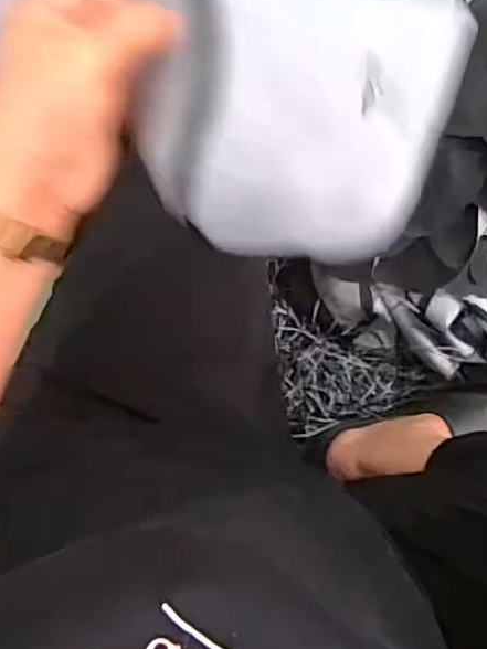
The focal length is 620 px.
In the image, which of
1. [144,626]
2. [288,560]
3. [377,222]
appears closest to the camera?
[144,626]

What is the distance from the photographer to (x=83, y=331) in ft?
1.678

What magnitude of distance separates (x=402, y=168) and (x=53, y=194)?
20.7cm

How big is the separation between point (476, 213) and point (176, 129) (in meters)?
0.425

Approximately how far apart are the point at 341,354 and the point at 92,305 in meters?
0.335

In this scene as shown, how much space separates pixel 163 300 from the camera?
54.5cm

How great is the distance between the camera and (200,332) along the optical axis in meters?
0.555

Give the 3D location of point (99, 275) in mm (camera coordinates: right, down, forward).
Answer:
(-119, -44, 523)

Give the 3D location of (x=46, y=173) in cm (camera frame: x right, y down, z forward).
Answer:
(-8.6, -6.8, 27.2)

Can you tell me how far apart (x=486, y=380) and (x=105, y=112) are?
658 mm

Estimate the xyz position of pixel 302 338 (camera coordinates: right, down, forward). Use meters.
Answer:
(0.072, 0.012, 0.756)

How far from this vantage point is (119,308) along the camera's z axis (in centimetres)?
53.0

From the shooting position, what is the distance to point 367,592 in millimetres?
287

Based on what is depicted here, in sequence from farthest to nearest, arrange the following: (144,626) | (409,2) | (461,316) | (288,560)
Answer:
(461,316), (409,2), (288,560), (144,626)

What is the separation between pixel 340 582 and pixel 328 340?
1.575ft

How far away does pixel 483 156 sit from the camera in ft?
1.947

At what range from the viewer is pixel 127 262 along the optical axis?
530mm

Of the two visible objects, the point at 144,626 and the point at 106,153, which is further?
the point at 106,153

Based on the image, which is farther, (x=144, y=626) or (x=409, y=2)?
(x=409, y=2)

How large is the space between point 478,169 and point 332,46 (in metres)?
0.353

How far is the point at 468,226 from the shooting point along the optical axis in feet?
2.051

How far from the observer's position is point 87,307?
0.518m

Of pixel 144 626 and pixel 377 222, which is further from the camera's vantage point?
pixel 377 222
